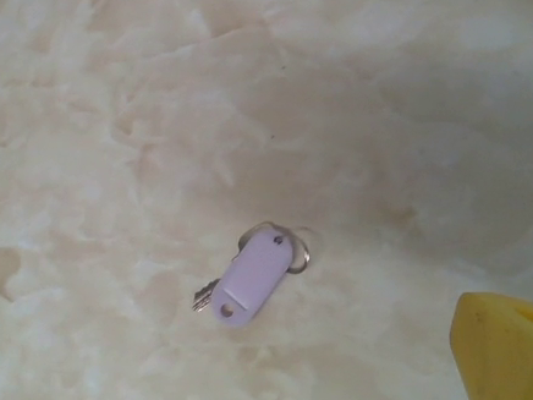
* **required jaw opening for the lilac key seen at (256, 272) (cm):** 2
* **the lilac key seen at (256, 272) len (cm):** 5
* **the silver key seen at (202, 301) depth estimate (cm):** 23
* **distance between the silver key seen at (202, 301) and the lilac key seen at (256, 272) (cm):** 3
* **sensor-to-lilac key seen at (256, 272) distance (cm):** 22
